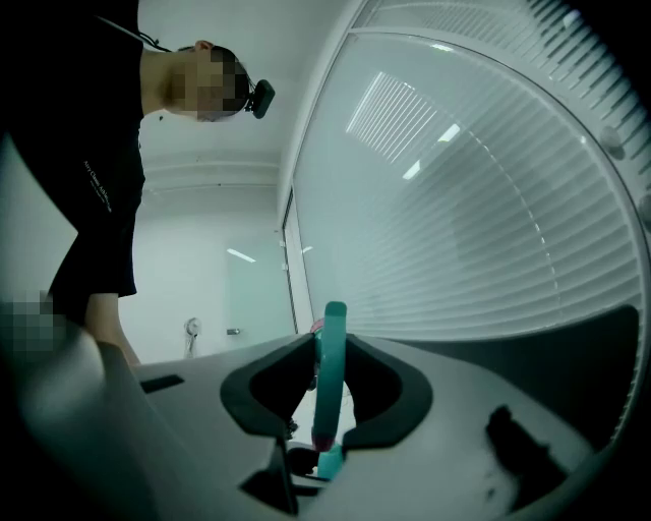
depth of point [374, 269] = 474 mm
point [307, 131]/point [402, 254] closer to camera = point [402, 254]
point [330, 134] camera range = 692 mm
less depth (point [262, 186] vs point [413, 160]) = point [413, 160]
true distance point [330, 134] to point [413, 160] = 608 mm
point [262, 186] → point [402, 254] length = 2447 mm
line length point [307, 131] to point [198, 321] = 1996 mm
